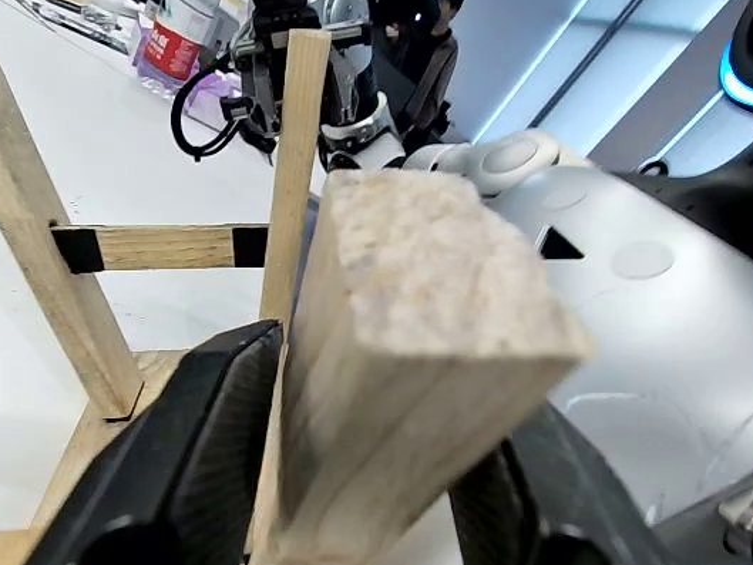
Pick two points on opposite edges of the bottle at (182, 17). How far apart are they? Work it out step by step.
Actual span ≈ 9.0 cm
Endpoints: (158, 9), (213, 28)
Span in pixels = √((213 − 158)² + (28 − 9)²) = 58 px
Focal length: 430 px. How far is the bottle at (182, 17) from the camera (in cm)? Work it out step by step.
Distance from the camera = focal length × actual span ÷ span in pixels = 430 × 9.0 ÷ 58 = 66.7 cm
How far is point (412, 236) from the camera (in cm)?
6.3
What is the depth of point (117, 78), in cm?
70.8
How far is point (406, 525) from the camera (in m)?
0.08
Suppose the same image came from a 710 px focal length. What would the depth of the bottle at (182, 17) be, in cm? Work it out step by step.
Distance from the camera = focal length × actual span ÷ span in pixels = 710 × 9.0 ÷ 58 = 110.2 cm
